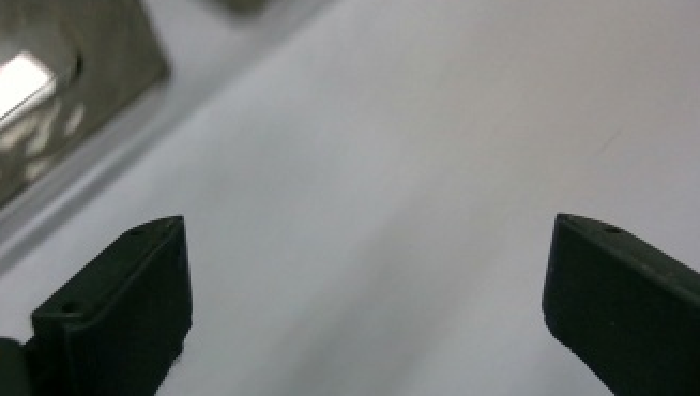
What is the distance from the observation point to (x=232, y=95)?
0.206 meters

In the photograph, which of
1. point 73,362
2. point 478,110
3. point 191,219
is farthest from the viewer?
point 478,110

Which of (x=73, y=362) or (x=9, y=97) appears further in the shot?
(x=9, y=97)

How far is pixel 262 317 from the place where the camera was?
0.162 metres

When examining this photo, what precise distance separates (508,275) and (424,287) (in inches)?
1.21

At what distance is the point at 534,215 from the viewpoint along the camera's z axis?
0.180 meters

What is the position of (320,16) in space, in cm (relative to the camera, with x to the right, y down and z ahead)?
(-1.5, -8.8, 22.7)

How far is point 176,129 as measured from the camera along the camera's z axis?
0.649 feet

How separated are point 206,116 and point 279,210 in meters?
0.057

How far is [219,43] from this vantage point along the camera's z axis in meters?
0.220

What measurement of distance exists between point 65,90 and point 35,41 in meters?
0.023

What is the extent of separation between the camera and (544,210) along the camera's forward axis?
181mm

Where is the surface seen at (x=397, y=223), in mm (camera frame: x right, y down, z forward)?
(18, 10, 178)

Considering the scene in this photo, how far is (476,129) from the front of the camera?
19.7cm

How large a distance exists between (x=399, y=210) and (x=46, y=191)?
14.3cm

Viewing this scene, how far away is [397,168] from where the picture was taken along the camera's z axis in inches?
7.45

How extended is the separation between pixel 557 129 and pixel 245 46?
144 millimetres

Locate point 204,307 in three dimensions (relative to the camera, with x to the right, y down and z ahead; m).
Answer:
(-0.052, 0.039, 0.164)

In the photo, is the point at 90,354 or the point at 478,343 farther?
the point at 478,343

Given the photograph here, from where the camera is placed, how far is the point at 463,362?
0.511 feet

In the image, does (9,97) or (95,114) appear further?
(95,114)

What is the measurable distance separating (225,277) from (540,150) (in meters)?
0.134

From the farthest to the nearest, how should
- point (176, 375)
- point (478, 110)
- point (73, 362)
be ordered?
1. point (478, 110)
2. point (176, 375)
3. point (73, 362)
